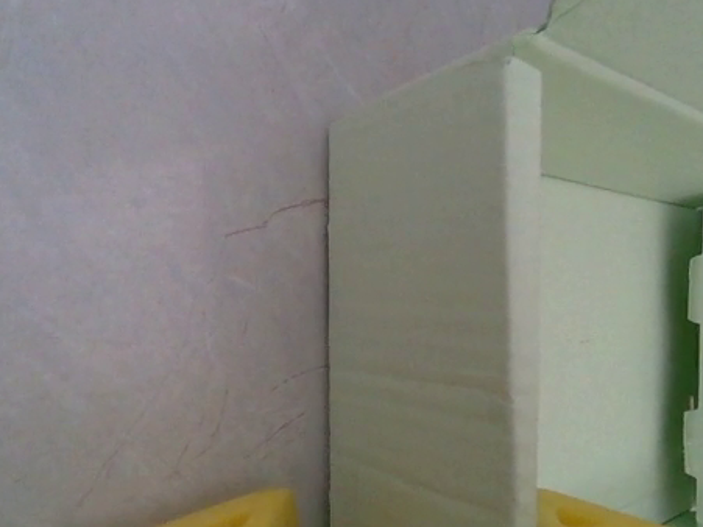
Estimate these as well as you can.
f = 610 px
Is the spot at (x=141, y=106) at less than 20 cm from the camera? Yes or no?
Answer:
Yes
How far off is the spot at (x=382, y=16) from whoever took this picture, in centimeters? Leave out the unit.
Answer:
11
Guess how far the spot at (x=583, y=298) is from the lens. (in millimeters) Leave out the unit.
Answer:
153
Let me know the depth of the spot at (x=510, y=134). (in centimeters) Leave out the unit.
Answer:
7
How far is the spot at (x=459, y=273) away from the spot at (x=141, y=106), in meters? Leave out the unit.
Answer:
0.05
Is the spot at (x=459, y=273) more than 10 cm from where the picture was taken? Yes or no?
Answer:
No
